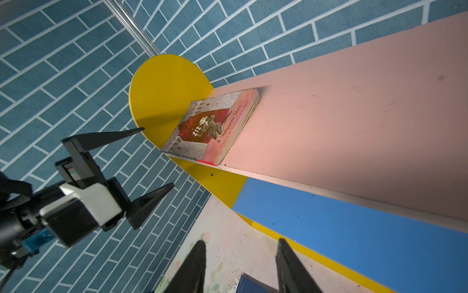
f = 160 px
**Question:** Is my end effector aligned on the red-pink-grey illustrated cover located at (212, 127) inside 30mm? Yes or no?
**Answer:** No.

**Question:** What advance is still needed to bring the fingertips level with the red-pink-grey illustrated cover located at (212, 127) in mm? No need to be exact.
**Answer:** Approx. 197mm.

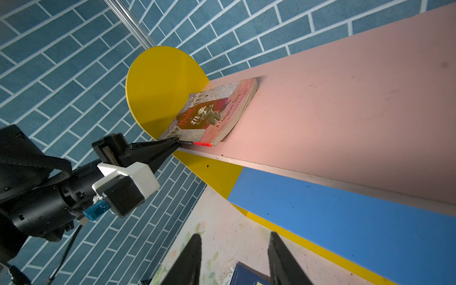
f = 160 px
**Question:** Is my end effector aligned on the illustrated book located at (217, 108) inside 18mm? Yes or no?
**Answer:** No.

**Question:** What advance is still needed to bring the fingertips level with the illustrated book located at (217, 108) in mm? No need to be exact.
**Answer:** Approx. 209mm.

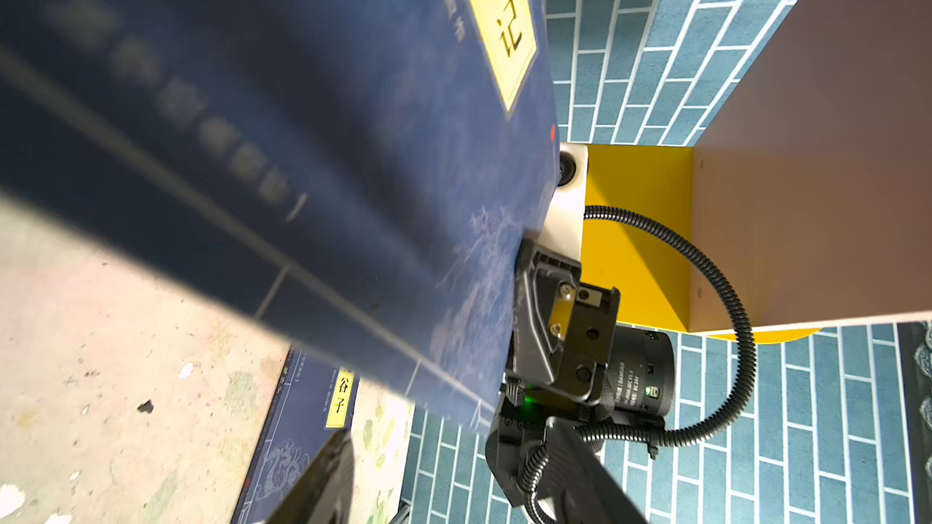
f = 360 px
**Question:** What advance is still needed to bring the fingertips level with the table book located at (308, 416) in mm? No need to be exact.
**Answer:** Approx. 208mm.

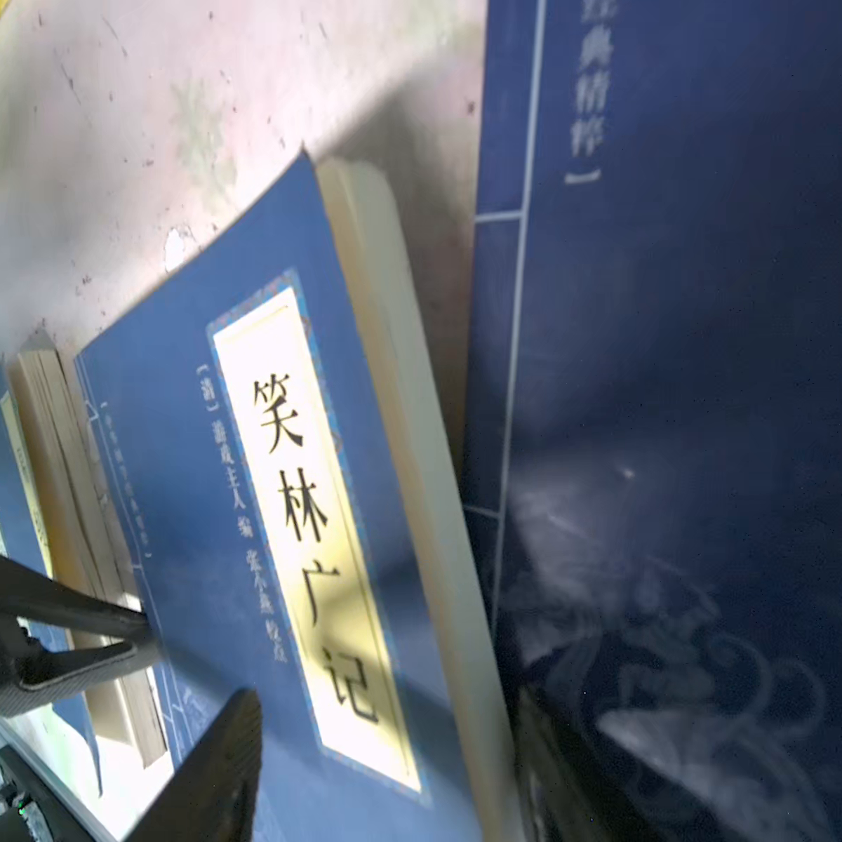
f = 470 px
**Question:** What advance is still needed to bring the fingertips level with the topmost book in mm? No need to be exact.
**Answer:** Approx. 20mm.

